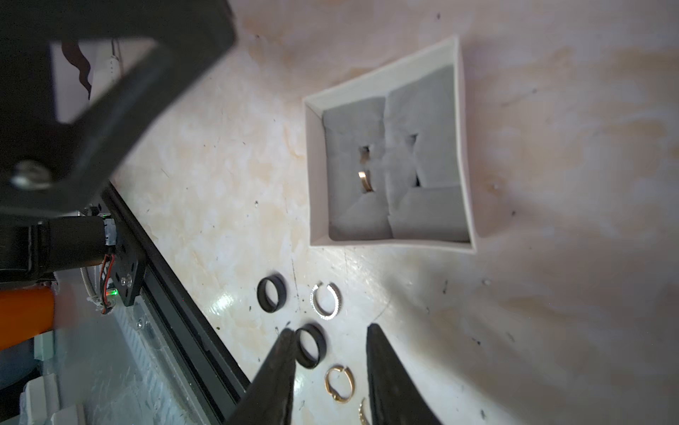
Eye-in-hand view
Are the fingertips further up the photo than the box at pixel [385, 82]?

no

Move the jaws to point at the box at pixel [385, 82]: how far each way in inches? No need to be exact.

1 to the right and 3 up

